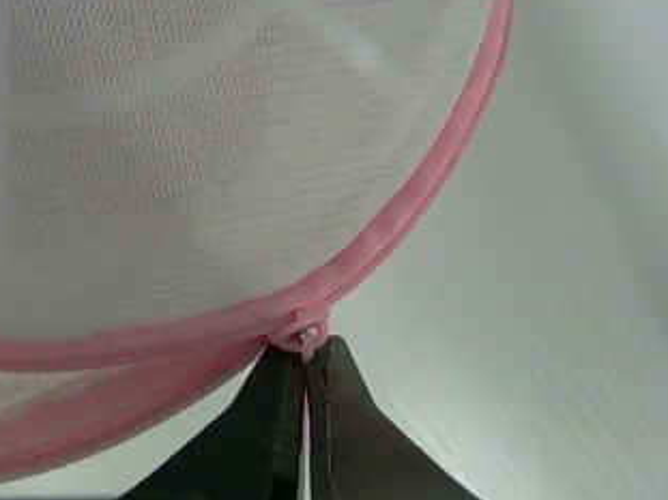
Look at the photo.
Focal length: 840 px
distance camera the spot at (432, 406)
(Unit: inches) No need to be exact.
11in
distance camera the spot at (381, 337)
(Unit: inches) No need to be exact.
11in
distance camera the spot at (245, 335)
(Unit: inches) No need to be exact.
5in
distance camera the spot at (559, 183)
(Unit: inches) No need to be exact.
12in
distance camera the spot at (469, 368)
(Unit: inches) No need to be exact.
11in
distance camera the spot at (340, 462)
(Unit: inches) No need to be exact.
4in
